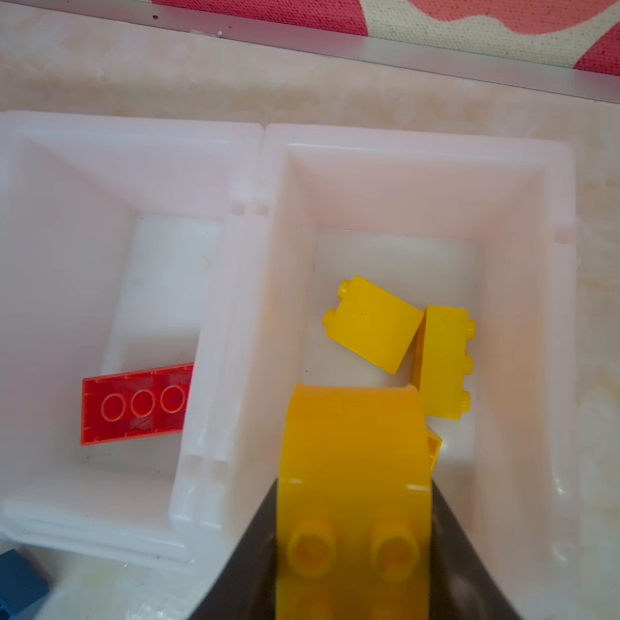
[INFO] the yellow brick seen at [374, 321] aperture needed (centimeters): 3.8
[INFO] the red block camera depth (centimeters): 17.8
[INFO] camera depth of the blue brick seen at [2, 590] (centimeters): 17.1
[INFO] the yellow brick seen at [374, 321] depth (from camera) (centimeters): 16.7
